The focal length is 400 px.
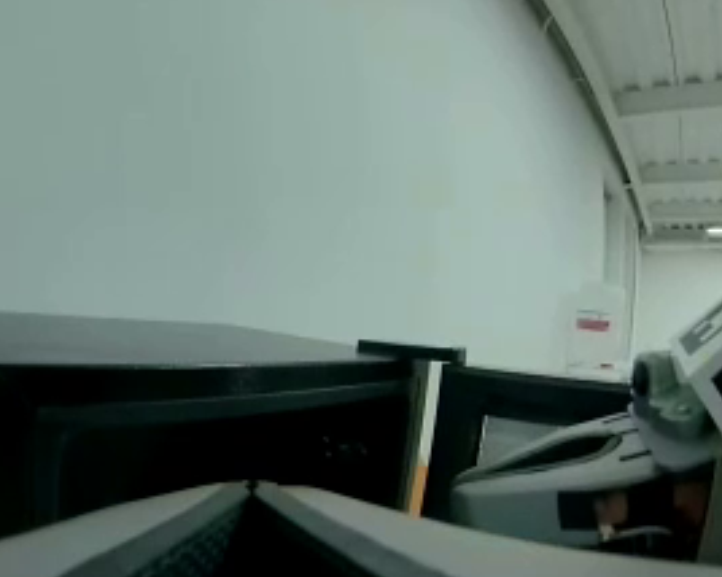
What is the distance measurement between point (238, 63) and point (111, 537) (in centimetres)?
73.3

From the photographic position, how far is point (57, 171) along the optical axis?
1.358ft

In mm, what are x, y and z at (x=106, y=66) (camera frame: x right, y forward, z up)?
(-339, 452, 321)

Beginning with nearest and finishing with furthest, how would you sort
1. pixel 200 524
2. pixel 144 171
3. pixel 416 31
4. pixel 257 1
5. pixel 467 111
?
1. pixel 200 524
2. pixel 144 171
3. pixel 257 1
4. pixel 416 31
5. pixel 467 111

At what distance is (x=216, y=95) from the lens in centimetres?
60.0

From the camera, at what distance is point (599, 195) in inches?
121.26

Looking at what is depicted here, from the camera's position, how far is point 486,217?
1.396 metres

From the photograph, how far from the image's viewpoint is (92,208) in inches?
17.92

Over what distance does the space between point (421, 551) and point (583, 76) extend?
10.916 feet

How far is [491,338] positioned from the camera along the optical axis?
147.0 cm

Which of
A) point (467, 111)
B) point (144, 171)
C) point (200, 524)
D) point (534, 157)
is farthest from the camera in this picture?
point (534, 157)

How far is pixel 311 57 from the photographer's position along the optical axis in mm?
762

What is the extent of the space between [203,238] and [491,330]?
3.747ft

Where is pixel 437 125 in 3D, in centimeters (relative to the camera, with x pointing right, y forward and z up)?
(23.0, 114.7, 45.7)

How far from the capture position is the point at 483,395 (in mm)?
373

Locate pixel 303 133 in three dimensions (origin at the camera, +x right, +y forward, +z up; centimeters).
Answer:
(-10.1, 74.8, 29.6)

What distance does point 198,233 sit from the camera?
585 mm

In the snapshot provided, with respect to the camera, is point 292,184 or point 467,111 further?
point 467,111

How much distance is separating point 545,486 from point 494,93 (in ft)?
5.244

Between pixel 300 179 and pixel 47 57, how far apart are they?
1.548 feet

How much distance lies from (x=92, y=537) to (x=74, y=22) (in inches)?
24.99

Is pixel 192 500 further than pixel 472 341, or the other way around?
pixel 472 341

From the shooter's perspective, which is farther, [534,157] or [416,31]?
[534,157]
